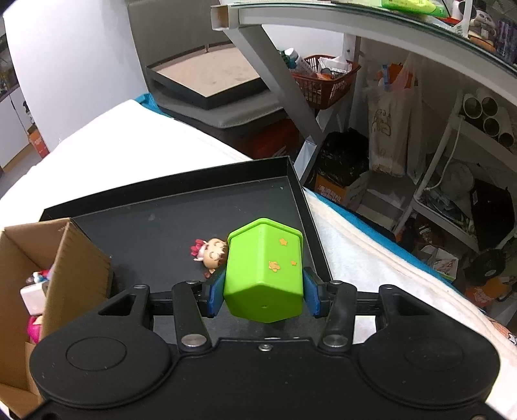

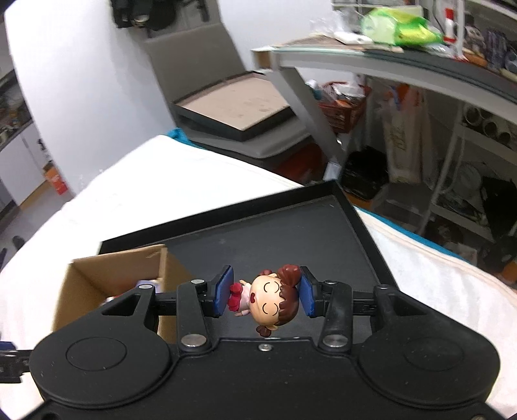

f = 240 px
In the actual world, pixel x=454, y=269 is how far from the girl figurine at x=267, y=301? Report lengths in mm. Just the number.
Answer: 281
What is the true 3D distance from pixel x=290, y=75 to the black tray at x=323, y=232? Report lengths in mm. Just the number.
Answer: 269
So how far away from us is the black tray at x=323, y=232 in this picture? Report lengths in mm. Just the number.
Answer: 335
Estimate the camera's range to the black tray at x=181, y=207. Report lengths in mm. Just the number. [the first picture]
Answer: 299
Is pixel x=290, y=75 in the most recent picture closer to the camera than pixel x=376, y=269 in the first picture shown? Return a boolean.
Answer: False
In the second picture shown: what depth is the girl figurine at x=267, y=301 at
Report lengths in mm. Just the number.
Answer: 120
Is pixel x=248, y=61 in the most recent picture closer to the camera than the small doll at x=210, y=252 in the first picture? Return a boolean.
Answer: False
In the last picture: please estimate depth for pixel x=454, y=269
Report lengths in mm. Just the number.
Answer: 242
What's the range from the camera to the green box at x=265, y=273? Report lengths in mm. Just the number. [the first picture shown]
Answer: 113
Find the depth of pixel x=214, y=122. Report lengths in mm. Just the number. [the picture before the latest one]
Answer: 487
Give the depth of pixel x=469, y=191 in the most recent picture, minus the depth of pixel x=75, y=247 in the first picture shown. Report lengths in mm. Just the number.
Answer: 332
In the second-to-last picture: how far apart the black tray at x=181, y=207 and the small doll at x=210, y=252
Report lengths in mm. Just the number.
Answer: 103
